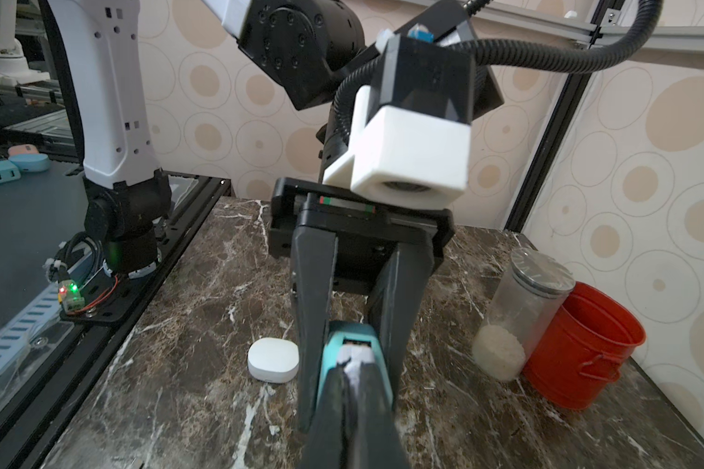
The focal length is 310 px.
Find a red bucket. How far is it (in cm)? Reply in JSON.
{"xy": [594, 344], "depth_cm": 34.7}
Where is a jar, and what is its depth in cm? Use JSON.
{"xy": [536, 286], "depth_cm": 34.3}
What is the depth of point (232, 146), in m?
0.712
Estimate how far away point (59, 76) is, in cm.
31.8
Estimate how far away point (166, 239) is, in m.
0.515
